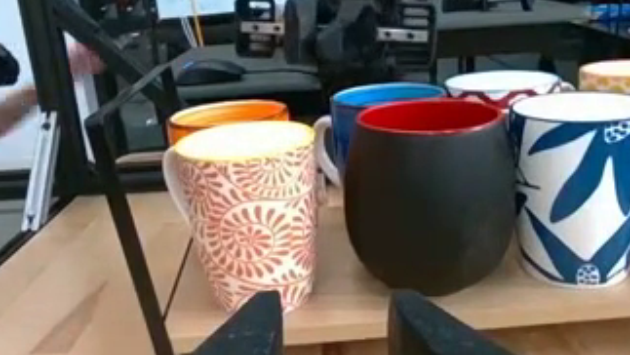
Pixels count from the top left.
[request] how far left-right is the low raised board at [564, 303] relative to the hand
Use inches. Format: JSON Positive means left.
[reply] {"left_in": -6.1}
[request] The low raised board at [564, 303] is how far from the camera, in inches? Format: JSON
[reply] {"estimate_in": 14.8}
